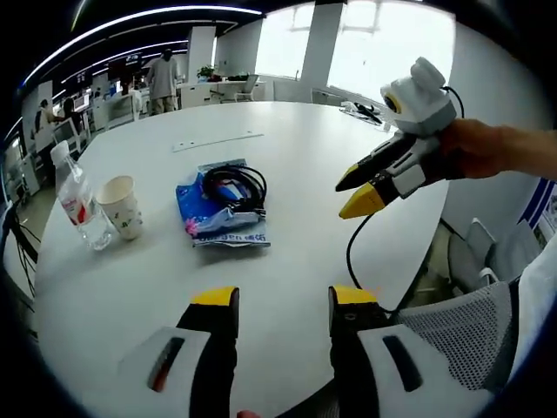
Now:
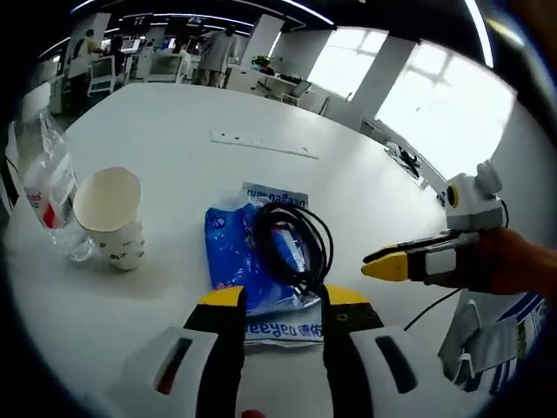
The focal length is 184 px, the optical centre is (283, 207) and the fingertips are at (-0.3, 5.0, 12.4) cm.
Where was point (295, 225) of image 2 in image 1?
[239, 180]
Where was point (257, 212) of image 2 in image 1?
[204, 176]
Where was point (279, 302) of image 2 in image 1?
[226, 220]
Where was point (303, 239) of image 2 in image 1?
[246, 187]
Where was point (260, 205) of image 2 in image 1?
[206, 172]
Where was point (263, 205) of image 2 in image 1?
[207, 171]
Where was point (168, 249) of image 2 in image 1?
[156, 218]
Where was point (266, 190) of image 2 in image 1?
[214, 165]
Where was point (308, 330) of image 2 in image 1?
[253, 237]
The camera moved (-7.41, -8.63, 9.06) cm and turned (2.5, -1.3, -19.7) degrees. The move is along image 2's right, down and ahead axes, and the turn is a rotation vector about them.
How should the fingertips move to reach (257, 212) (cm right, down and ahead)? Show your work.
Same point in image 1: (204, 176)
Lens distortion: too large to triangulate
Depth by eye ≈ 19.9 cm
Right of the camera = (x - centre x) × depth / focal length = (257 - 283) × 19.9 / 184 = -2.8 cm
Down from the camera = (y - centre y) × depth / focal length = (212 - 207) × 19.9 / 184 = 0.5 cm
Offset = (right, down, depth) - fingertips = (-2.8, 0.5, 19.9) - (-0.3, 5.0, 12.4) = (-2.5, -4.5, 7.5) cm
Would closing now pinch that exact spot? no
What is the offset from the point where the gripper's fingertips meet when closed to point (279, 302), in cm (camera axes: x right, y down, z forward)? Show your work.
Same point in image 1: (226, 220)
Lens distortion: too large to triangulate
Depth by eye ≈ 13.8 cm
Right of the camera ≈ -0.3 cm
Down from the camera ≈ 7.9 cm
Offset = (right, down, depth) - fingertips = (-0.3, 7.9, 13.8) - (-0.3, 5.0, 12.4) = (0.0, 2.9, 1.4) cm
Would closing now pinch that exact spot? no
